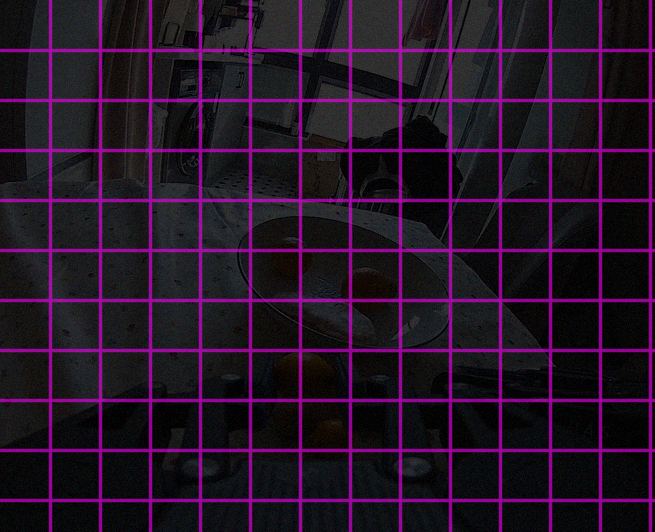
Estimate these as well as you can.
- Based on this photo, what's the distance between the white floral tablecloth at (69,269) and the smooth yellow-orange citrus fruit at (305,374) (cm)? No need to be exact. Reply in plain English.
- Measured point to point, the white floral tablecloth at (69,269) and the smooth yellow-orange citrus fruit at (305,374) are 27cm apart.
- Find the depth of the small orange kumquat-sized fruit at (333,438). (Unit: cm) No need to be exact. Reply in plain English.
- The camera is separated from the small orange kumquat-sized fruit at (333,438) by 20cm.
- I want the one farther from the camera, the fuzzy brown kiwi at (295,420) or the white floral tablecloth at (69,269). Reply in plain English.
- Of the pair the fuzzy brown kiwi at (295,420) and the white floral tablecloth at (69,269), the one farther out is the white floral tablecloth.
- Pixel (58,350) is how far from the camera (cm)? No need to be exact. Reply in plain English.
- From where the picture was taken, pixel (58,350) is about 19cm away.
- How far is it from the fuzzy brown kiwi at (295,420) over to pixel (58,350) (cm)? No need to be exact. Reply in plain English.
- In the real scene, the fuzzy brown kiwi at (295,420) and pixel (58,350) are separated by 17cm, point to point.
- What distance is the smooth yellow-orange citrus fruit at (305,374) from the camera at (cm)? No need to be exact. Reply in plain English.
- The smooth yellow-orange citrus fruit at (305,374) is at a depth of 13cm.
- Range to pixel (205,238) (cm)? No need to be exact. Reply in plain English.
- Pixel (205,238) lies at roughly 38cm from the camera.
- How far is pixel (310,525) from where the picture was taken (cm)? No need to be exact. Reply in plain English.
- The distance from the camera to pixel (310,525) comes out to 4cm.
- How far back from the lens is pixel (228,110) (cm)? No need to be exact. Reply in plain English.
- From the lens, pixel (228,110) is about 218cm away.
